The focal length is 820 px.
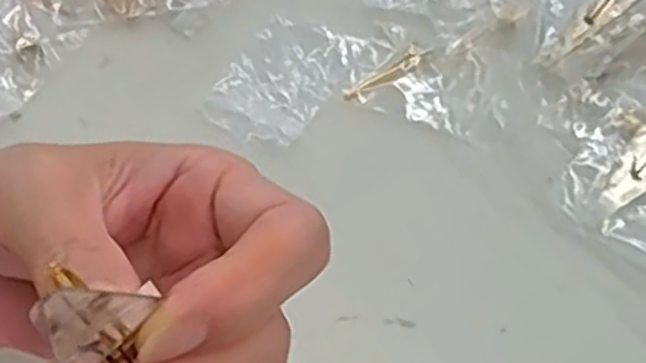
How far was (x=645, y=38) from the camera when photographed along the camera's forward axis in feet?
1.179

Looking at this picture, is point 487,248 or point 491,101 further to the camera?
point 491,101

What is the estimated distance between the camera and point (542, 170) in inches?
13.68

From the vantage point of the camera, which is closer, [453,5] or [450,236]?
[450,236]

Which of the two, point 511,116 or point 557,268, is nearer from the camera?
point 557,268

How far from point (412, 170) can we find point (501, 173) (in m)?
0.037

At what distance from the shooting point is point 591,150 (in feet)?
1.126

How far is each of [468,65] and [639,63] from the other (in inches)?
2.83

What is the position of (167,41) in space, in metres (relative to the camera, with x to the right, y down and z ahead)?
(-0.073, -0.065, 0.383)

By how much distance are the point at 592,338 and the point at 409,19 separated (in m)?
0.166

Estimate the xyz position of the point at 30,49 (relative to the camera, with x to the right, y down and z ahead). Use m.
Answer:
(-0.135, -0.061, 0.375)

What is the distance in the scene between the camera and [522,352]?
0.310 m

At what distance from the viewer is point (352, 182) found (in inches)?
13.43

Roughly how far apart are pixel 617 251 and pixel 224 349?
0.206 m

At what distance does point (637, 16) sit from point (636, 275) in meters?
0.116

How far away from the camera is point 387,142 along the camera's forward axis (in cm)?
35.4

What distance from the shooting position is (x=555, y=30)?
376 mm

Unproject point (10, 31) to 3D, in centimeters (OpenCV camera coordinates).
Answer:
(-14.5, -7.0, 37.9)

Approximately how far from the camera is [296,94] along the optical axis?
364mm

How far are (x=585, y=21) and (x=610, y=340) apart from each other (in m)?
0.143

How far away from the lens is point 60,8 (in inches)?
15.24
